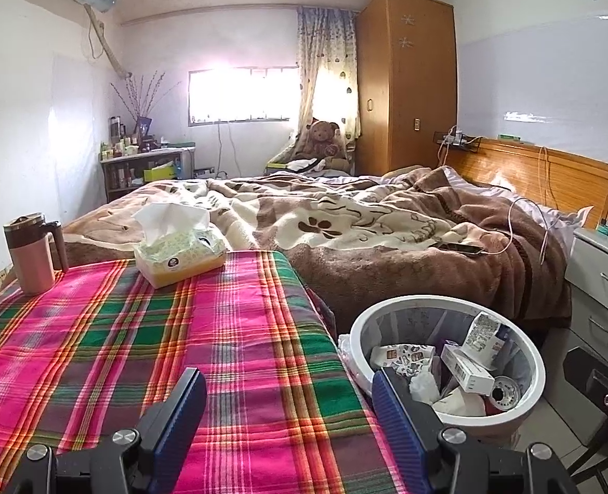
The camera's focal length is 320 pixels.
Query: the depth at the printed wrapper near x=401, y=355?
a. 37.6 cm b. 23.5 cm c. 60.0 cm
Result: a
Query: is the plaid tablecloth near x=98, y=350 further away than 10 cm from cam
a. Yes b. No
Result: a
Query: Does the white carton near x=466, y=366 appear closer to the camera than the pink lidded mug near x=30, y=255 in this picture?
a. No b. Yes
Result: b
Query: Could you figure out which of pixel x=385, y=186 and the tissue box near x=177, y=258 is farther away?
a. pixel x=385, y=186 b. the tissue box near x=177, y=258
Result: a
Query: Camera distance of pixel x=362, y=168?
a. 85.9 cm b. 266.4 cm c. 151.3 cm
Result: b
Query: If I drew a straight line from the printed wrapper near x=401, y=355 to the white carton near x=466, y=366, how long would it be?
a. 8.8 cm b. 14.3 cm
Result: a
